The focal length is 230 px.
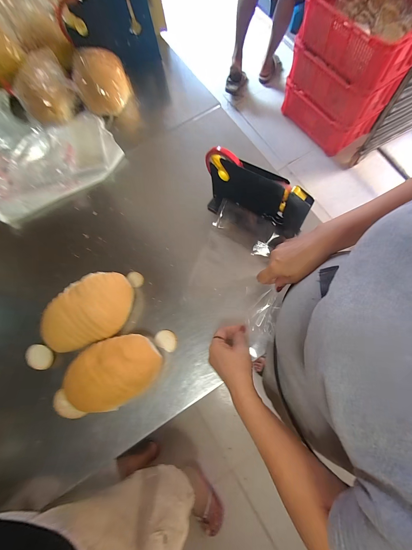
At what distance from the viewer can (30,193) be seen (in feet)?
1.926

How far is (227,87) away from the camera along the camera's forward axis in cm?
154.7

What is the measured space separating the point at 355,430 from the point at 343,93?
4.839ft

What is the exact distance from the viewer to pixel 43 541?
0.320m

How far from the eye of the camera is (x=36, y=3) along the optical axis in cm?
67.6

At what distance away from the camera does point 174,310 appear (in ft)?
1.634

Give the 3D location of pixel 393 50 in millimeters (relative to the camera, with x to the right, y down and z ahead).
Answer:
(757, -891, 946)

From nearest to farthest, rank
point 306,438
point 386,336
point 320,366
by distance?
point 386,336
point 320,366
point 306,438

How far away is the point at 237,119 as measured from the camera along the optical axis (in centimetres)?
149.9

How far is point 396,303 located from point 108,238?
559 millimetres

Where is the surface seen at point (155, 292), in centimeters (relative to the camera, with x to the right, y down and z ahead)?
(-10.9, 4.4, 51.6)

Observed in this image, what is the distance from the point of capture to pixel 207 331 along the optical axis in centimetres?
47.3

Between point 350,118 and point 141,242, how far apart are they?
4.295ft

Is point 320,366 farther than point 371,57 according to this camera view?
No

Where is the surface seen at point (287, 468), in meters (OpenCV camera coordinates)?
(0.097, 0.231, 0.246)

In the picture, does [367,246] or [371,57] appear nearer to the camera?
[367,246]

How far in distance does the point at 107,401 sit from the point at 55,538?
0.197 metres

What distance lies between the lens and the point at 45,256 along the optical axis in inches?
22.59

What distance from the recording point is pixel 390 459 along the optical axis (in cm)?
13.0

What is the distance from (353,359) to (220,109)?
71.3 cm

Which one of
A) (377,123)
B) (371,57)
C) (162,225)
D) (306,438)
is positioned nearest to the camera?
(306,438)

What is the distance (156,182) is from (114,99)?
0.803 feet

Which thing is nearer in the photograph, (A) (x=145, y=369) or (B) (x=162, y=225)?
(A) (x=145, y=369)
